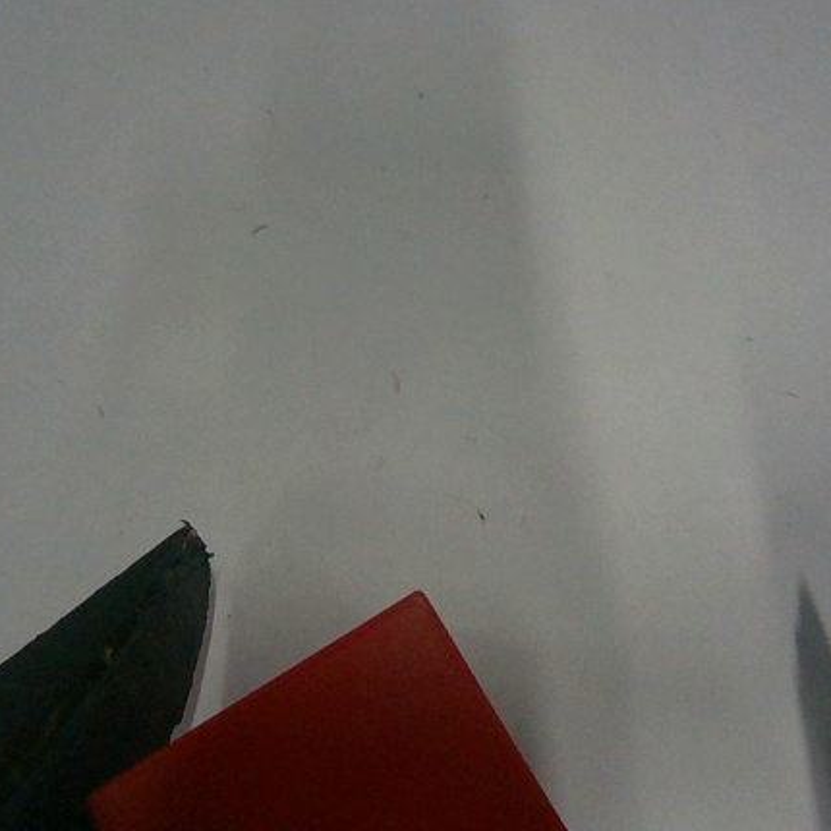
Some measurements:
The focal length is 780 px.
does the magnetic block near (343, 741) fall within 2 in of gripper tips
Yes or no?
Yes
